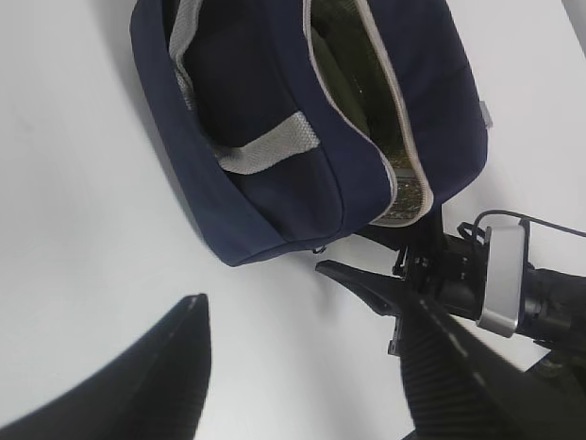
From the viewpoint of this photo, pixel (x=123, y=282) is 39 cm away.
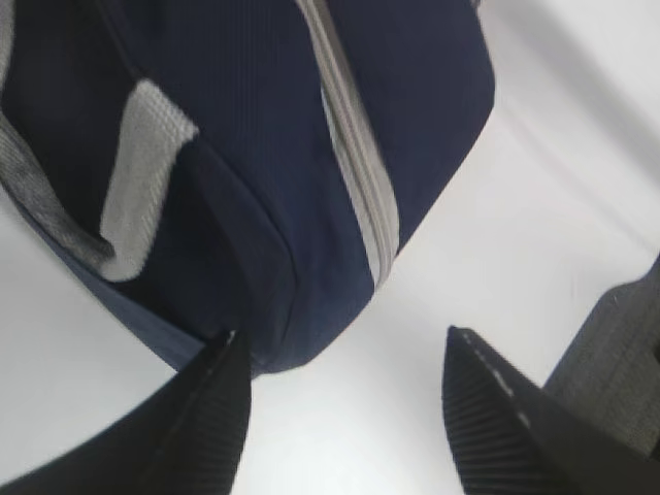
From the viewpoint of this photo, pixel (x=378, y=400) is 36 cm away.
